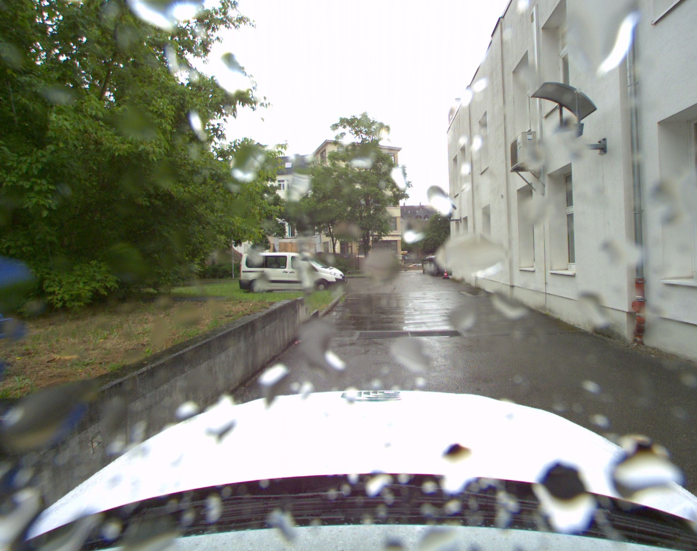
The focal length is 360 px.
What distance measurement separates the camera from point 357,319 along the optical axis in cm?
946

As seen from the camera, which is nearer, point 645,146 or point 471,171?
point 645,146

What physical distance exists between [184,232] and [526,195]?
905cm

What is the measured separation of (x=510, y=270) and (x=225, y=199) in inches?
332

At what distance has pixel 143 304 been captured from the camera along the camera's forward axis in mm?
7080

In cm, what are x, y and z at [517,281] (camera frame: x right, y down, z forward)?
(505, 17, 1061)

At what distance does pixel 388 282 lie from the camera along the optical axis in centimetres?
2086

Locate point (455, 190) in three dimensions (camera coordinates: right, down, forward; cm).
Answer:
(605, -474, 1982)

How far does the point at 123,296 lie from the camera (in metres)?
7.91

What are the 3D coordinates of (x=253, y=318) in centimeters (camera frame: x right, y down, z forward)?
(-129, 58, 509)

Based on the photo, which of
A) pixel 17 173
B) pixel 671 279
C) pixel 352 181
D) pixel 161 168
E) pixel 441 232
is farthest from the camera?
pixel 441 232

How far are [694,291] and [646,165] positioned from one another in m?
1.97

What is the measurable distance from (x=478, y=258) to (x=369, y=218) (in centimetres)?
1675

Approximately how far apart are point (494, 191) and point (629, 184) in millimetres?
7055

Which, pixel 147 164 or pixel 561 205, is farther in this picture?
pixel 561 205

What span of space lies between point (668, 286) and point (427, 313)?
5486mm

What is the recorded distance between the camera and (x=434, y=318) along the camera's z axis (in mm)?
8978

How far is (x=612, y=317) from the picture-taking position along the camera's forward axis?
20.1 feet

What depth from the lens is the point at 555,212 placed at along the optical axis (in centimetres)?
830

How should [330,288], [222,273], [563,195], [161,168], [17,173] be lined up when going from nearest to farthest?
[17,173]
[161,168]
[563,195]
[330,288]
[222,273]

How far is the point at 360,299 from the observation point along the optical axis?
13392mm

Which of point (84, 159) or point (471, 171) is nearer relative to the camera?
point (84, 159)

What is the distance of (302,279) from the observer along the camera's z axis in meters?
16.2
